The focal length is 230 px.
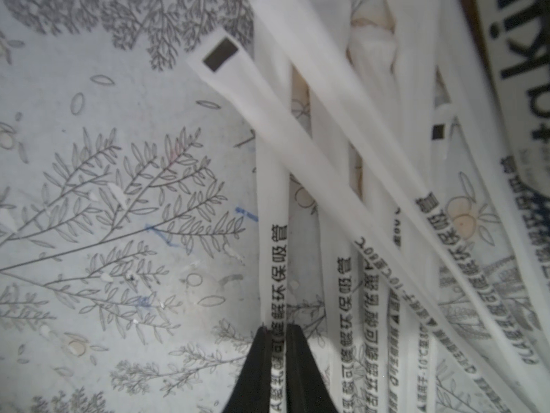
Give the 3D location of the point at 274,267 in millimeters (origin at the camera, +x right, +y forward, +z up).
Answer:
(0, 88, -22)

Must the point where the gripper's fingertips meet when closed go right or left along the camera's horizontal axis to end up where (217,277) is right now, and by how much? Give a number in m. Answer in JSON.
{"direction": "left", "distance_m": 0.026}

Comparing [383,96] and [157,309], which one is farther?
[157,309]

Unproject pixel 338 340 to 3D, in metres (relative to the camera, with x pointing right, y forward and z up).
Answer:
(0.026, 0.096, -0.052)

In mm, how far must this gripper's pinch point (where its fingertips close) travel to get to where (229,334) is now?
23

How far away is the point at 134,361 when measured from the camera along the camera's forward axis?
0.105m

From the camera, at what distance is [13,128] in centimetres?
8.4

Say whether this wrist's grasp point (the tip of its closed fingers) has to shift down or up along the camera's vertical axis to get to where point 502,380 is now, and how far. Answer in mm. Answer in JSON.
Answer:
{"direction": "down", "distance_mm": 22}

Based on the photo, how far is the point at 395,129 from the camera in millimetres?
78

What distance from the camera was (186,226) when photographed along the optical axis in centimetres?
9.2

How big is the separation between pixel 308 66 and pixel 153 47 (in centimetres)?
5.3

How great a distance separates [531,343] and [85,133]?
0.190 metres

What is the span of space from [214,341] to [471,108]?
130 millimetres

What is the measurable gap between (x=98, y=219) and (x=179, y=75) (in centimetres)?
6.0

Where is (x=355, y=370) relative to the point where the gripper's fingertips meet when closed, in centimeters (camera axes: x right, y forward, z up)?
(3.4, 0.7, -1.7)

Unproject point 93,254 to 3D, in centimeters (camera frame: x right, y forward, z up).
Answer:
(-7.3, 9.4, -1.8)

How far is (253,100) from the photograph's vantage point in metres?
0.072

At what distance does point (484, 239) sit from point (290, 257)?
0.078 metres

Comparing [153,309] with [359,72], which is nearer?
[359,72]

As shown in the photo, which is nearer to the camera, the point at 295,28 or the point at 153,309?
the point at 295,28

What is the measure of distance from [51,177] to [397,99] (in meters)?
0.128

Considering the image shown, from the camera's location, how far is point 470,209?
8.9 centimetres

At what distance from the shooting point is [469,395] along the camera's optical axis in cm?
10.9

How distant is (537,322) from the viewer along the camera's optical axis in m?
0.100

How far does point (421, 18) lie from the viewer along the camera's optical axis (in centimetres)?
7.2
